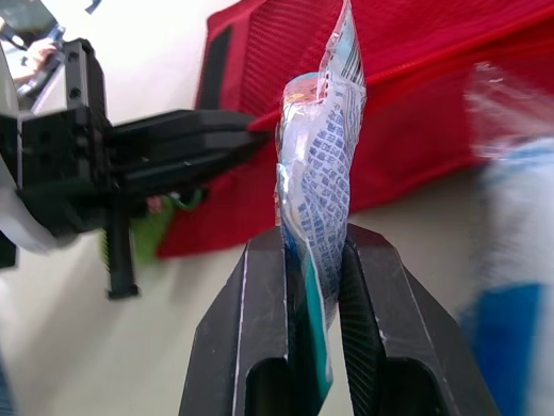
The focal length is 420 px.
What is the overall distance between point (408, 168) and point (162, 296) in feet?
0.466

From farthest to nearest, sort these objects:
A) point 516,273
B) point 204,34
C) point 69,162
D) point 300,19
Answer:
point 204,34 → point 300,19 → point 69,162 → point 516,273

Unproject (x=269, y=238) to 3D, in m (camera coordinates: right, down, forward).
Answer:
(-0.002, 0.006, 0.081)

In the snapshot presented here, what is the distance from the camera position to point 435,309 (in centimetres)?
6.6

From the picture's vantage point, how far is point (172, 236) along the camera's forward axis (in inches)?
9.01

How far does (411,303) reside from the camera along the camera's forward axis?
66mm

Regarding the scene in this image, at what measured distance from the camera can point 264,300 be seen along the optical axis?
65 millimetres

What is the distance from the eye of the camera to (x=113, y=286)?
0.621ft

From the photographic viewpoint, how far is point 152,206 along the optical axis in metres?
0.223

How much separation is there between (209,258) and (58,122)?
89 millimetres

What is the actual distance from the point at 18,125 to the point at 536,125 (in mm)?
178

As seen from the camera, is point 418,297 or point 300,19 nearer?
point 418,297

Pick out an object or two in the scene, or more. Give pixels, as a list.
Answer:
- clear packet (320, 153)

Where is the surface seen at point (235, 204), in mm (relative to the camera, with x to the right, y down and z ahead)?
(-20, -2, 204)

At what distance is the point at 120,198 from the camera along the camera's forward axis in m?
0.192

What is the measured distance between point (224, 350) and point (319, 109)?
4.6 cm

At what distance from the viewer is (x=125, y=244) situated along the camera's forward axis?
195 mm

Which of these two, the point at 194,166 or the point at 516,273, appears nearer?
the point at 516,273
